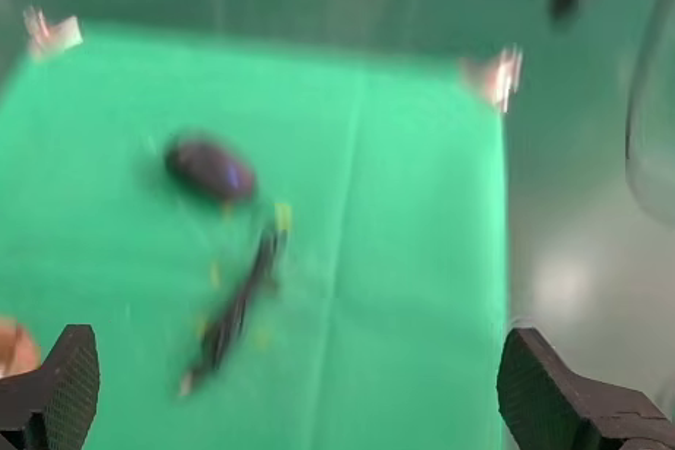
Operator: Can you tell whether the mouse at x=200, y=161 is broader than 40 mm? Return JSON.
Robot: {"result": true}
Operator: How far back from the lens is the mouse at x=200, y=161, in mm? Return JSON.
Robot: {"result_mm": 631}
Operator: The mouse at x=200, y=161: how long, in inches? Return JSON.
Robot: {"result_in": 3.9}
